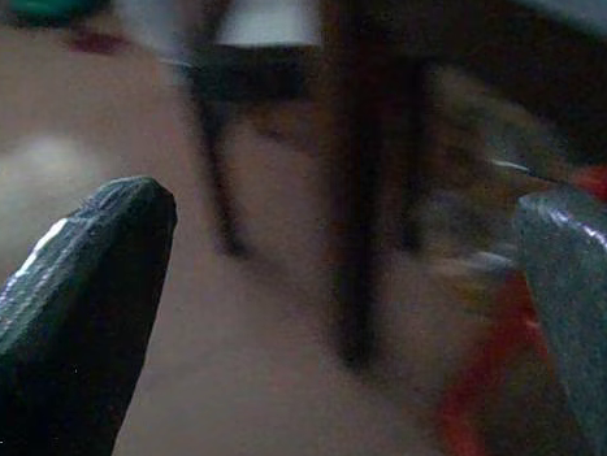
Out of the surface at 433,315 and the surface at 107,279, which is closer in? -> surface at 107,279
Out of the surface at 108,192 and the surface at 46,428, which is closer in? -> surface at 46,428
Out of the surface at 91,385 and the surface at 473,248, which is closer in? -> surface at 91,385
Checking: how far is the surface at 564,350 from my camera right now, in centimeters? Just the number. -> 8.3
